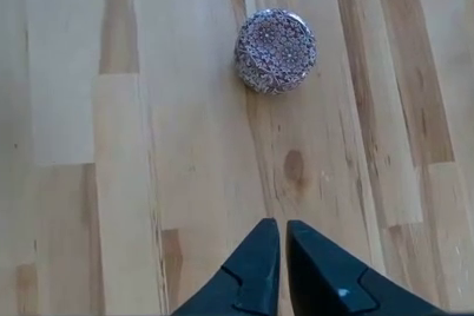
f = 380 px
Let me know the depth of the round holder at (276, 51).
About 290 mm
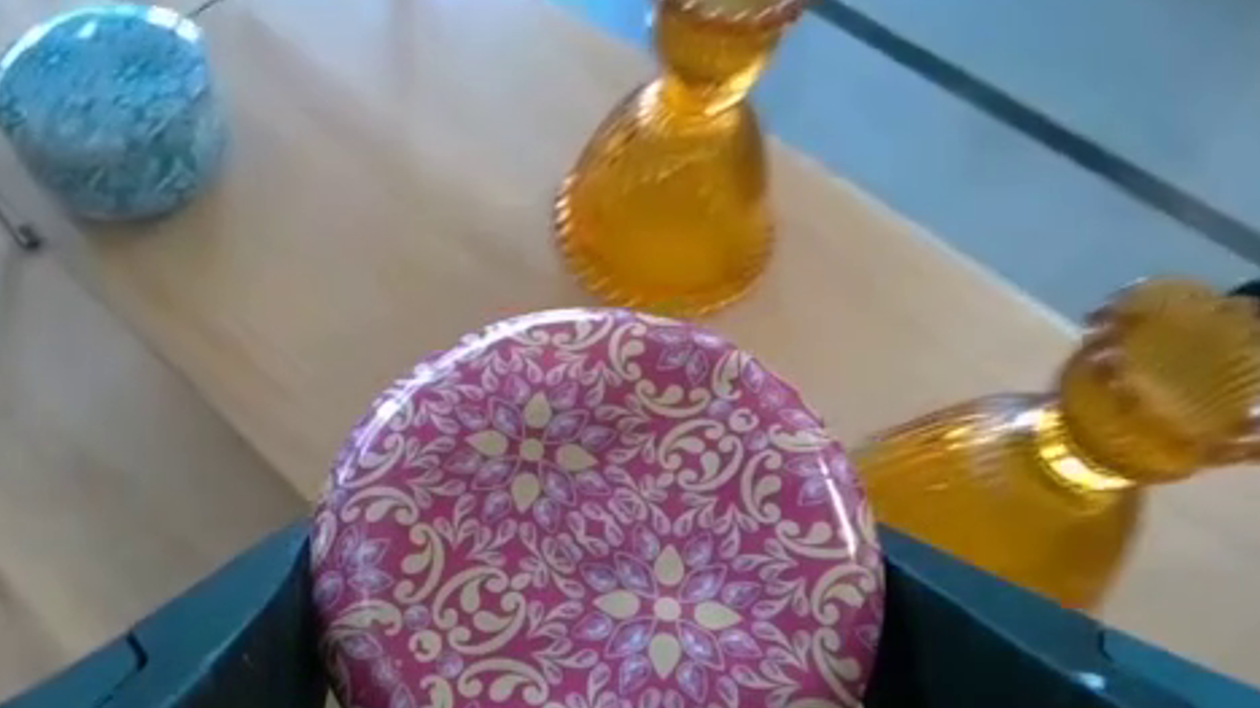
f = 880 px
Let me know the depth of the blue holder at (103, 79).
About 240 mm
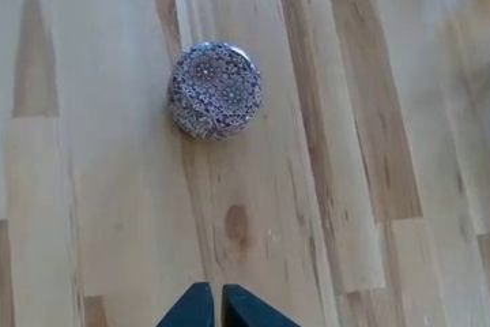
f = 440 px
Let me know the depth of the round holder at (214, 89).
About 290 mm
